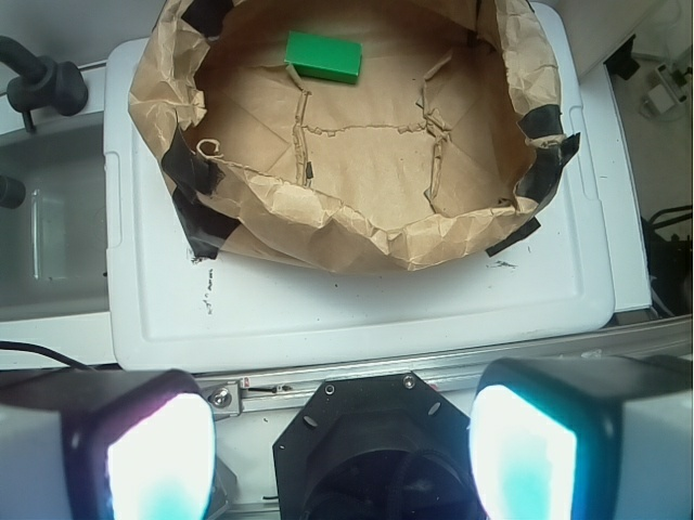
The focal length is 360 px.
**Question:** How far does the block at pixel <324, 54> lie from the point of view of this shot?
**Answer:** 28.9 centimeters

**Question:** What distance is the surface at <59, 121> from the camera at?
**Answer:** 30.3 centimeters

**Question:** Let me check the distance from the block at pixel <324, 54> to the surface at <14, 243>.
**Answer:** 31.7 centimeters

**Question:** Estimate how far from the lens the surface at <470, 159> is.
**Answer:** 29.1 centimeters

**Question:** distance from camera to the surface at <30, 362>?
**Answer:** 28.6 centimeters

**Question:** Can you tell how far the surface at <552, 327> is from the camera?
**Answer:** 28.0 centimeters

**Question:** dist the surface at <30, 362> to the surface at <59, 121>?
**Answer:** 21.5 centimeters

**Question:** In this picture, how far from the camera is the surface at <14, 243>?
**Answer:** 29.7 centimeters

